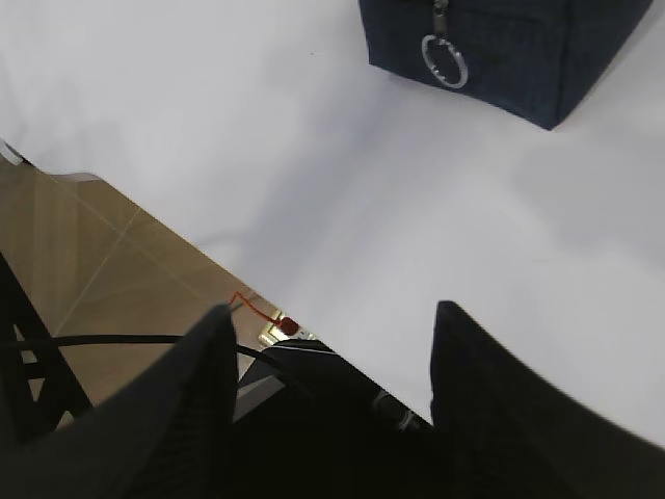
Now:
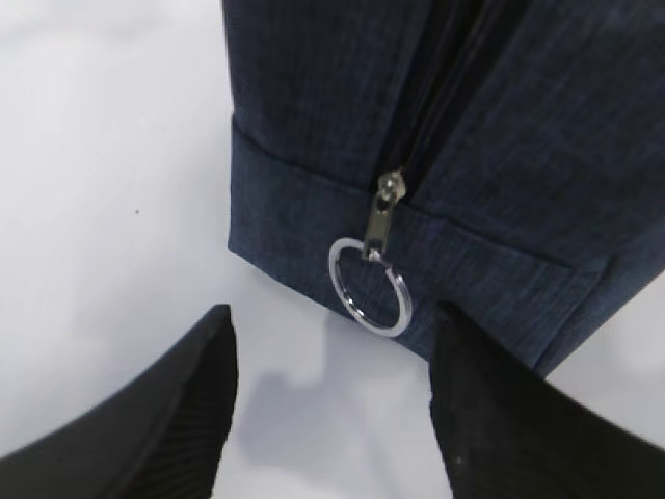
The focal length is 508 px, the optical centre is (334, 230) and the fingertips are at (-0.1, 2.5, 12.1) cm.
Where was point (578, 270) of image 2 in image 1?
[548, 23]
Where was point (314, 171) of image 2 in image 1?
[401, 1]
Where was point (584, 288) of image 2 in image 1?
[558, 34]
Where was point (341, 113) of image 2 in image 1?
out of view
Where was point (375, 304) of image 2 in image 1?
[451, 70]
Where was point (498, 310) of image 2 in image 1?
[517, 57]
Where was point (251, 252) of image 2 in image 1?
[382, 60]
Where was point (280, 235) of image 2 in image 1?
[393, 43]
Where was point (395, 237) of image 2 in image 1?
[451, 27]
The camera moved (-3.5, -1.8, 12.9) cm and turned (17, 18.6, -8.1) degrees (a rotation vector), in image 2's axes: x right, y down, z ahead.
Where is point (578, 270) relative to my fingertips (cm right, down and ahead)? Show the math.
Same point in image 1: (548, 23)
Lens distortion: small
Without the rotation = (548, 23) rotated by (-17, -18.6, 8.1) degrees = (377, 210)
Parallax in x = 377 − 578 = -201 px
Pixels from centre = 377 − 334 = 43 px
Depth = (focal length × move right − pixels from centre × move ahead) ÷ parallax = (508 × (-3.5) − 43 × 12.9) ÷ (-201) = (-1778 − 554.7) ÷ (-201) = -2332.7 ÷ (-201) = 11.6 cm
Right of the camera = (x − centre x) × depth ÷ focal length = (578 − 334) × 11.6 ÷ 508 = 5.6 cm
Down from the camera = (y − centre y) × depth ÷ focal length = (270 − 230) × 11.6 ÷ 508 = 0.9 cm
From the fingertips = (right, down, depth) − fingertips = (5.6, 0.9, 11.6) − (-0.1, 2.5, 12.1) = (5.7, -1.6, -0.5) cm
If I closed now, would that point be between the fingertips? no
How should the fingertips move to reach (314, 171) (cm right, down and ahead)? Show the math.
Same point in image 1: (401, 1)
Lens distortion: small
Without the rotation = (401, 1) rotated by (-17, -18.6, 8.1) degrees = (254, 165)
Parallax in x = 254 − 314 = -60 px
Pixels from centre = 254 − 334 = -80 px
Depth = (focal length × move right − pixels from centre × move ahead) ÷ parallax = (508 × (-3.5) − (-80) × 12.9) ÷ (-60) = (-1778 − (-1032)) ÷ (-60) = -746 ÷ (-60) = 12.4 cm
Right of the camera = (x − centre x) × depth ÷ focal length = (314 − 334) × 12.4 ÷ 508 = -0.5 cm
Down from the camera = (y − centre y) × depth ÷ focal length = (171 − 230) × 12.4 ÷ 508 = -1.4 cm
From the fingertips = (right, down, depth) − fingertips = (-0.5, -1.4, 12.4) − (-0.1, 2.5, 12.1) = (-0.4, -3.9, 0.3) cm
If I closed now, would that point be between the fingertips? no
